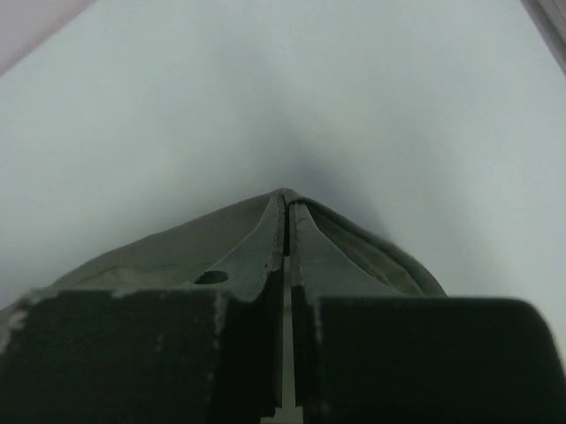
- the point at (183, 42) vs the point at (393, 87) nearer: The point at (393, 87)
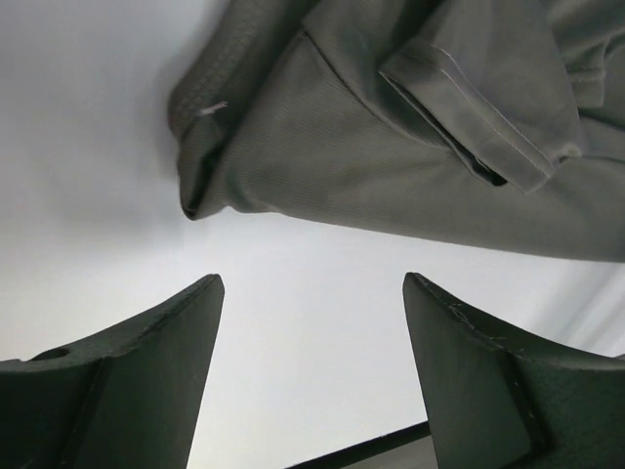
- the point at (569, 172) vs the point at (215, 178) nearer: The point at (215, 178)
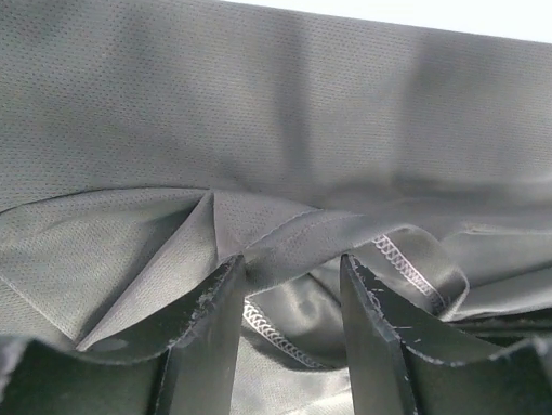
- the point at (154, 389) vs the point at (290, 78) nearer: The point at (154, 389)
